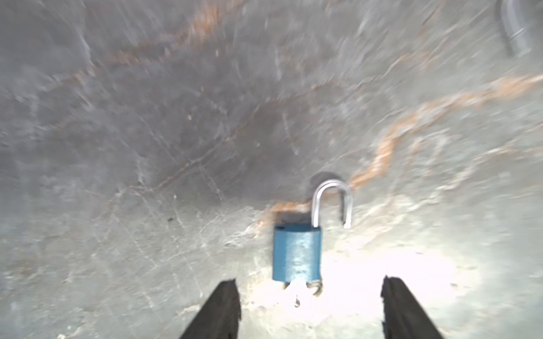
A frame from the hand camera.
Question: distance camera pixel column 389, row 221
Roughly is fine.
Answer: about 16 centimetres

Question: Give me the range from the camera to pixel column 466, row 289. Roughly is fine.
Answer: about 16 centimetres

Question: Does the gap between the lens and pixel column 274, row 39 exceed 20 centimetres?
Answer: no

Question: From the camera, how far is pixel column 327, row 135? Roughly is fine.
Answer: about 16 centimetres

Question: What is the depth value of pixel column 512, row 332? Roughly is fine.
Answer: about 17 centimetres

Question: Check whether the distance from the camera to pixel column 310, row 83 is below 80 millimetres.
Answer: no

